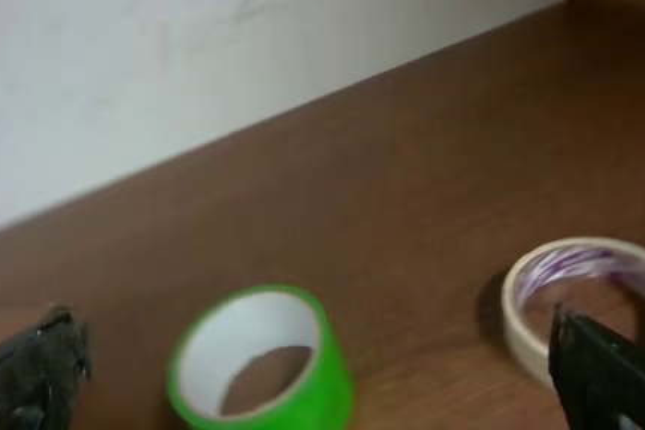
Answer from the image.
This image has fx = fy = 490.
- Where does the tape roll @ [269, 318] sit, left or right, with respect to the gripper?
= left
- How much reach is still needed along the approach axis to get level with the tape roll @ [269, 318] (centimetres)?
= 15.9
